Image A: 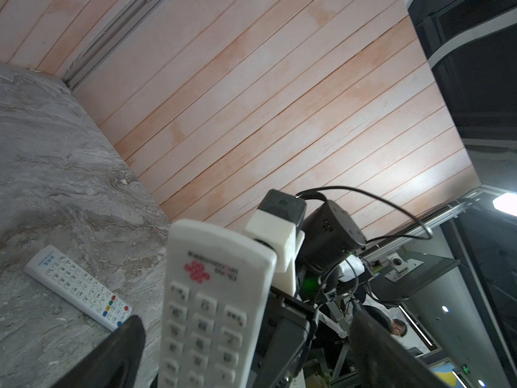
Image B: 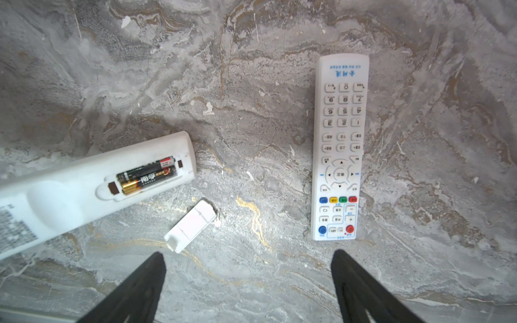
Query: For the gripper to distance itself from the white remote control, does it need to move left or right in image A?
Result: Right.
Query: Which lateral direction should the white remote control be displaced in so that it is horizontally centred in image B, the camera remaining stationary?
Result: Left.
